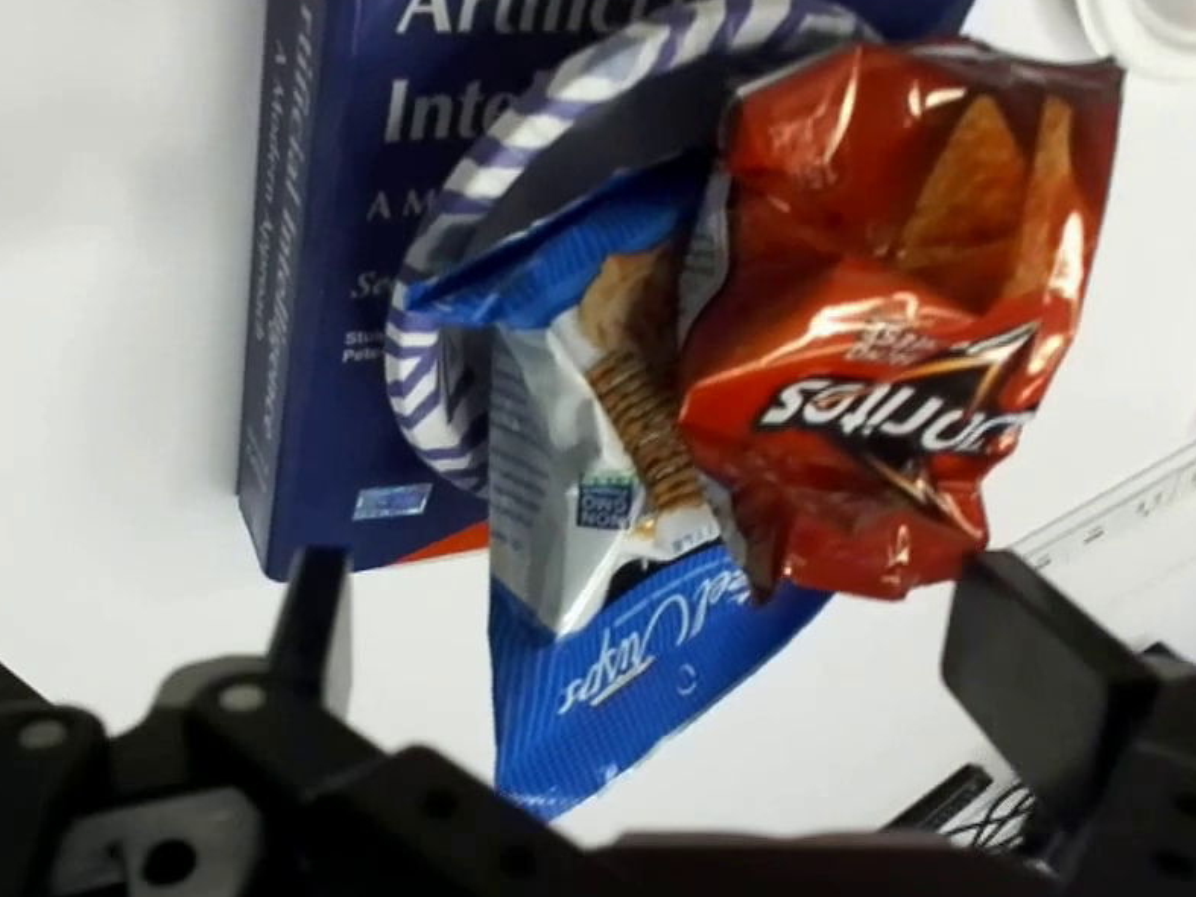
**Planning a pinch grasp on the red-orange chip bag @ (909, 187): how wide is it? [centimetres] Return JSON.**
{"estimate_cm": 8.8}

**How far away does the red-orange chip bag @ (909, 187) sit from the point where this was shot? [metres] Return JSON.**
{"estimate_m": 0.240}

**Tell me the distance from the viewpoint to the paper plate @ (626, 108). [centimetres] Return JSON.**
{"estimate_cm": 24.9}

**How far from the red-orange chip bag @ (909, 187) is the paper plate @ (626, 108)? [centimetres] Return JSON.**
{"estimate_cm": 6.3}

